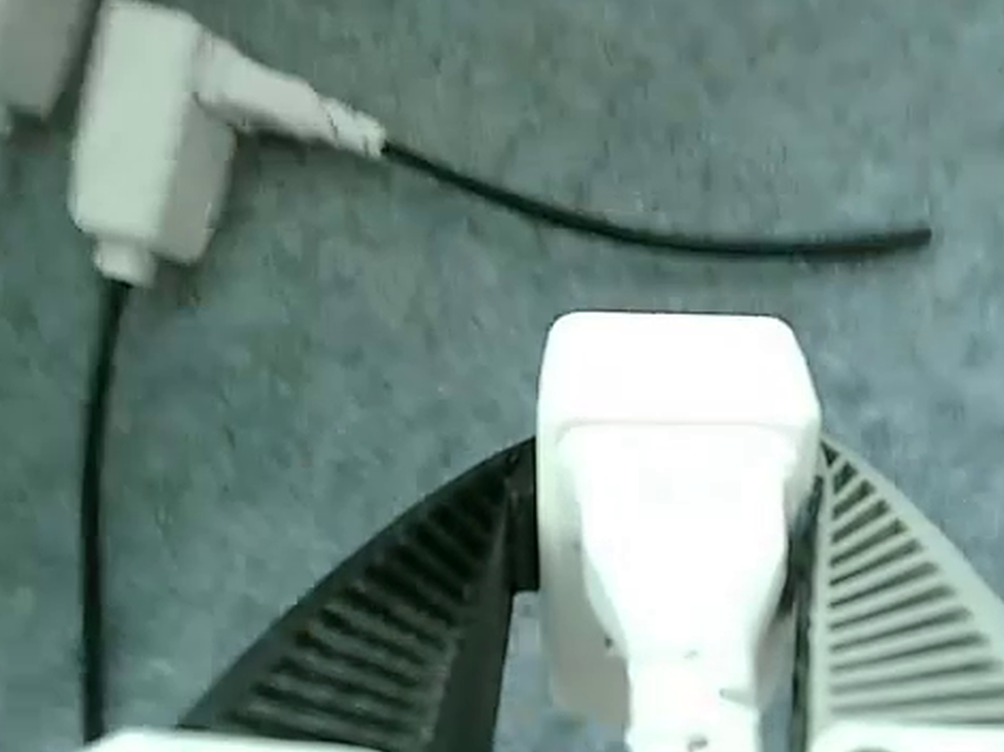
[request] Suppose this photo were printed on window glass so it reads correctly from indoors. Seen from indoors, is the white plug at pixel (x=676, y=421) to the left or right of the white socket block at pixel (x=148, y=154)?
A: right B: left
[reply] A: right
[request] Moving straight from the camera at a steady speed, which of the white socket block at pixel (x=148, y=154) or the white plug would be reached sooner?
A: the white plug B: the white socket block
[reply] A: the white plug
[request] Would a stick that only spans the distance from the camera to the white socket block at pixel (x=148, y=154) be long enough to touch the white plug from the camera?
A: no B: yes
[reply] B: yes
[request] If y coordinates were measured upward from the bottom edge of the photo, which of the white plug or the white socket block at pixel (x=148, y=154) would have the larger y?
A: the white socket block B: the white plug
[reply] A: the white socket block
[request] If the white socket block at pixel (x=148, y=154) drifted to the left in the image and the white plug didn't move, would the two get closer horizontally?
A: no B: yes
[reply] A: no
